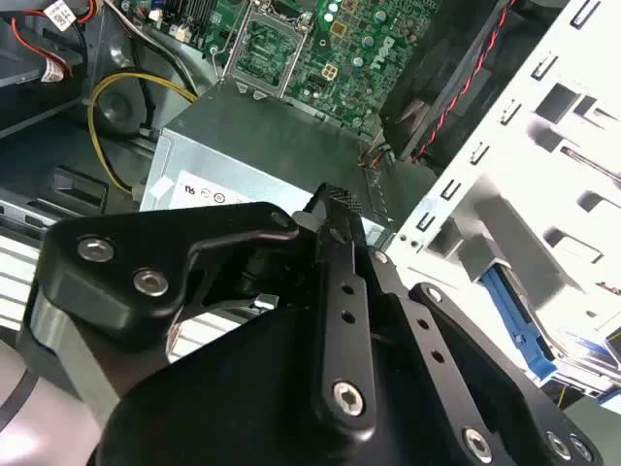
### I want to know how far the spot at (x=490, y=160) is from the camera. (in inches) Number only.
7.3

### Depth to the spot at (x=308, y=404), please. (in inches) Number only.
2.5

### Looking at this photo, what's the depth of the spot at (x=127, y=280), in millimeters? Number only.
71

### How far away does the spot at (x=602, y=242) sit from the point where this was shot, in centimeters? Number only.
39.7

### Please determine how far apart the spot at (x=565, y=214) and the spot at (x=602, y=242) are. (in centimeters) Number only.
5.9

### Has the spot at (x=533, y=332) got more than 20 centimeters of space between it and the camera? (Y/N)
Y.

